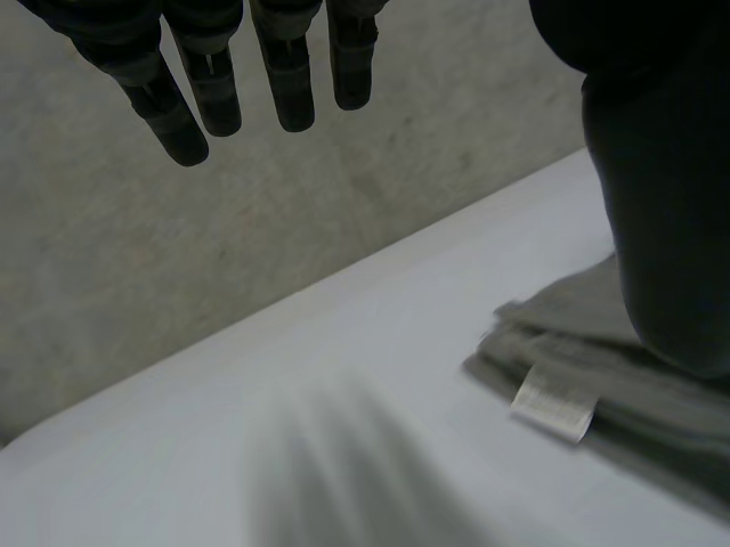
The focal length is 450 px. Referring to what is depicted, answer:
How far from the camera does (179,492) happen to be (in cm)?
31.6

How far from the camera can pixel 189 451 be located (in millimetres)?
363

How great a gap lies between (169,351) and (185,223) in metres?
0.182

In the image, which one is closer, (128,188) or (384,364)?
(384,364)

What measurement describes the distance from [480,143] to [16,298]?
0.711 metres

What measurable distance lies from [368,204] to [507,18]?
15.39 inches

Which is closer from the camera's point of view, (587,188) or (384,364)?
(384,364)

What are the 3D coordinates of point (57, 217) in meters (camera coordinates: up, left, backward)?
(0.076, 0.391, -0.563)

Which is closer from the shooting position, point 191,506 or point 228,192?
point 191,506

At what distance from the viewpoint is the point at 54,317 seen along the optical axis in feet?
1.897

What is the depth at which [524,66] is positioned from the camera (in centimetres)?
76.0

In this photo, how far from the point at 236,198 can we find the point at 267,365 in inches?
10.83

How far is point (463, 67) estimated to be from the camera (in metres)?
0.723

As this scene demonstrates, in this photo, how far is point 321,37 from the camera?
641 mm

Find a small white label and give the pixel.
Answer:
[553, 402]

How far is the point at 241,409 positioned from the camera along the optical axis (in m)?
0.398

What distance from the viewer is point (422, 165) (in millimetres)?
724

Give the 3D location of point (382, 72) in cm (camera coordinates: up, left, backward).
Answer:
(31.3, -2.5, -67.9)
